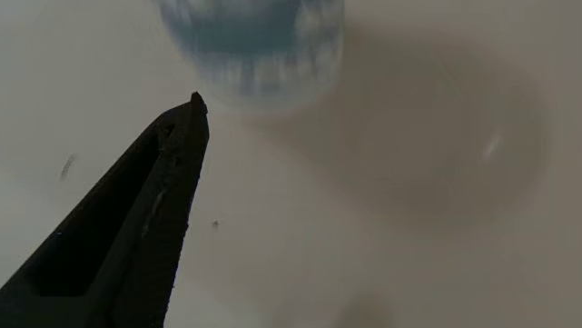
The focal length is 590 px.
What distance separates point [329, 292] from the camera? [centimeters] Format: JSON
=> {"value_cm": 17.0}
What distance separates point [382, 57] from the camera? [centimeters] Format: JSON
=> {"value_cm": 21.7}
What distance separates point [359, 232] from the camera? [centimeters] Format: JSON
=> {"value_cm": 17.8}
